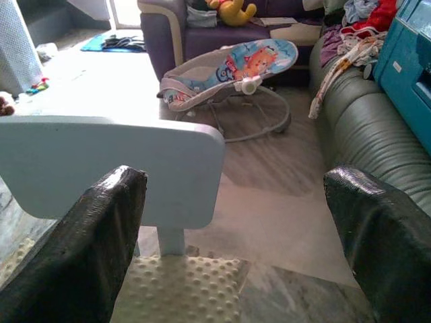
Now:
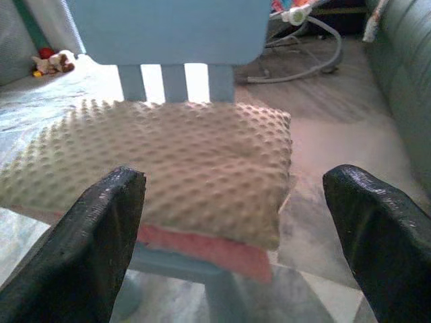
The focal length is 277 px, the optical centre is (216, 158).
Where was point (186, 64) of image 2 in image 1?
hidden
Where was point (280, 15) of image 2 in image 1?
[233, 84]
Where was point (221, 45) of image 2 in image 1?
[171, 215]
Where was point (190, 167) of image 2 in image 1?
out of view
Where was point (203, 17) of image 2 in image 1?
[152, 194]
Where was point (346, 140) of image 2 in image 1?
[295, 217]
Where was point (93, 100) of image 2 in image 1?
hidden
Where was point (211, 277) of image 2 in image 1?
out of view
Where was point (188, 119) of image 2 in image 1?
[139, 299]
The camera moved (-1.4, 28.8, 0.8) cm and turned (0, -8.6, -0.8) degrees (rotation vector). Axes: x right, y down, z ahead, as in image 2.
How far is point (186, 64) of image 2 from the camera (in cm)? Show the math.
Match in image 1: hidden, so can't triangulate
Depth by eye ≈ 52.4 cm
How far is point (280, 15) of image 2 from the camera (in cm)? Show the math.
Match in image 1: (233, 84)
Lens distortion: small
Without the rotation = (233, 84) rotated by (0, 8.6, 0.8) degrees = (277, 83)
Disparity in y = 83 − 15 = 68 px
Pixels from centre = 83 − 158 = -75 px
Depth = (focal length × move down − pixels from centre × move ahead) ÷ disparity = (277 × 28.8 − (-75) × 0.8) ÷ 68 = (7977.6 − (-60)) ÷ 68 = 8037.6 ÷ 68 = 118.2 cm
